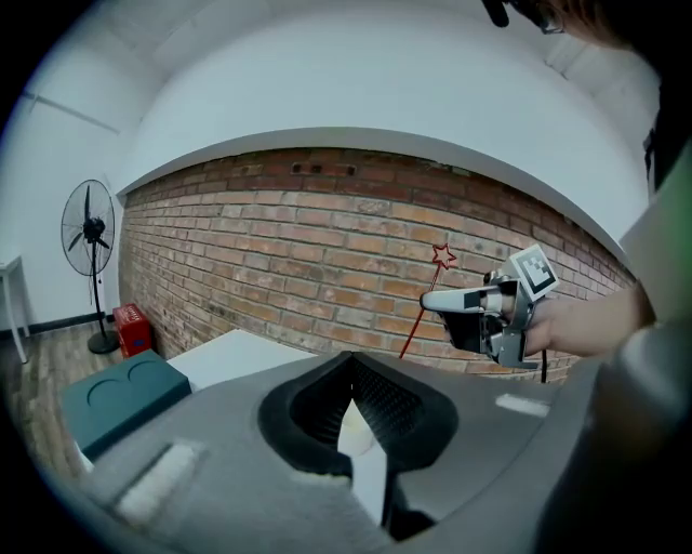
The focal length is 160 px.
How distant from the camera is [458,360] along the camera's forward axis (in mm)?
452

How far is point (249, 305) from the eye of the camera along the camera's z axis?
550 millimetres

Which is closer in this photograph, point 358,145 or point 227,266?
point 358,145

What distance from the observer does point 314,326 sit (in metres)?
0.515

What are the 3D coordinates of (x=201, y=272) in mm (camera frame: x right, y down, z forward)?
(-646, -14, 586)

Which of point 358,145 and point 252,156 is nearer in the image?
point 358,145

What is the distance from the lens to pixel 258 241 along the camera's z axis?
1.747ft

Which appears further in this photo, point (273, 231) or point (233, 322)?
point (233, 322)

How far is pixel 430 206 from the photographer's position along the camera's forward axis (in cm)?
44.9

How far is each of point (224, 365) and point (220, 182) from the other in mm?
723

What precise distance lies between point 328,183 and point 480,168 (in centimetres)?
47.7

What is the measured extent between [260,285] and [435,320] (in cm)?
59.6

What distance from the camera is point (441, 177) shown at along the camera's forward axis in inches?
17.22

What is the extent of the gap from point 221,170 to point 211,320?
26.68 inches

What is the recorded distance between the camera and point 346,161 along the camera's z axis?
478 mm

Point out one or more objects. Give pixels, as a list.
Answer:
- star (443, 255)

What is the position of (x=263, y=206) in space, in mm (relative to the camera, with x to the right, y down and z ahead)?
(-302, -250, 526)

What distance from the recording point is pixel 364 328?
493 mm
